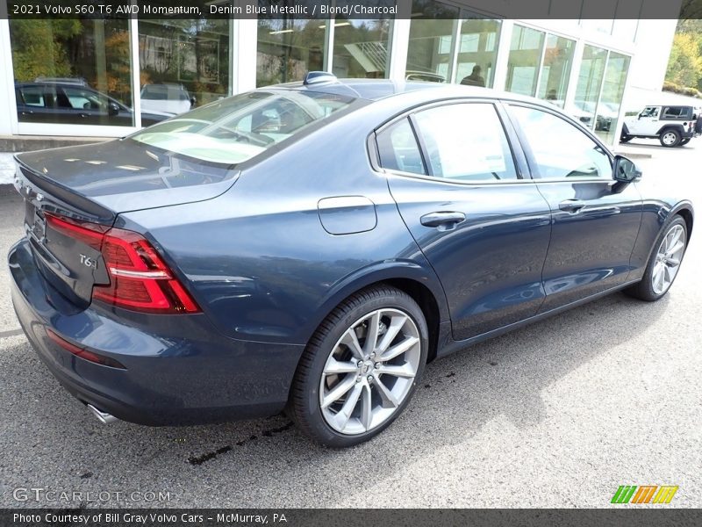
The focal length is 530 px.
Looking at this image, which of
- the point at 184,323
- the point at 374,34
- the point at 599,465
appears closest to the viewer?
the point at 184,323

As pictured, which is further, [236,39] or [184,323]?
[236,39]

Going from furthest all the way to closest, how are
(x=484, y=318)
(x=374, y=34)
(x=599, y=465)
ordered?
(x=374, y=34) > (x=484, y=318) > (x=599, y=465)

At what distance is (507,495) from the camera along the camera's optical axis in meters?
2.12

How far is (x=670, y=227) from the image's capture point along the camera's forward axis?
13.8ft

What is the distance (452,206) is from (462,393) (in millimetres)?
1028

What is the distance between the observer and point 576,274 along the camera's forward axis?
331 cm

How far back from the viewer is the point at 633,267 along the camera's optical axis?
3.87 meters

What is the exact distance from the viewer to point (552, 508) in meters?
2.08

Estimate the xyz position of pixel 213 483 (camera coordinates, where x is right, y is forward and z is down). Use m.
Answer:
(-0.54, 2.07, 0.86)

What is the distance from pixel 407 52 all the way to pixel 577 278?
9.06 meters

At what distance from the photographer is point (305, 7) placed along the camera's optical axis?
976 centimetres

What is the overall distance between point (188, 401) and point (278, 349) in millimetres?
360

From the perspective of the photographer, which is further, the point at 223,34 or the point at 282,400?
the point at 223,34

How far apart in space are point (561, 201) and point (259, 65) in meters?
7.48

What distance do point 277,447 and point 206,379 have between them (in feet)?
2.09

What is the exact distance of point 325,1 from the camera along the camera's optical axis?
9859 millimetres

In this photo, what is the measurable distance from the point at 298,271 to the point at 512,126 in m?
1.72

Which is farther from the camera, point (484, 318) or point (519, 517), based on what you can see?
point (484, 318)

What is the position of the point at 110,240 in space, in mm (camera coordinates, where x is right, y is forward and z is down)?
(-784, 1725, -76)

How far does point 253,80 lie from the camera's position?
918cm

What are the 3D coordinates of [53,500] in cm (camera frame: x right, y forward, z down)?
(-108, 193, 86)

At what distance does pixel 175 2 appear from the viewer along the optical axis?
859 cm
